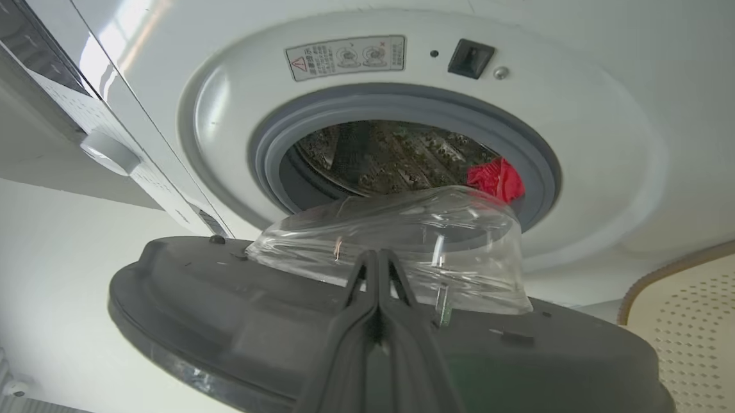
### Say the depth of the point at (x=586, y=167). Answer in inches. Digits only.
10.4

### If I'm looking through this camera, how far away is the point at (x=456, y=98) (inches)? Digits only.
8.9

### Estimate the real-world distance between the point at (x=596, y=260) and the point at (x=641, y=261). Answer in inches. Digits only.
1.8

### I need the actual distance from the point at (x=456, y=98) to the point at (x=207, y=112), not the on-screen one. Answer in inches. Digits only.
7.9

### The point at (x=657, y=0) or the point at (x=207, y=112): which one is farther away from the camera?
point at (x=207, y=112)

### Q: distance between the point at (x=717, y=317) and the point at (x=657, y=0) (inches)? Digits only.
14.5

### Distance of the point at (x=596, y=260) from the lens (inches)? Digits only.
15.3

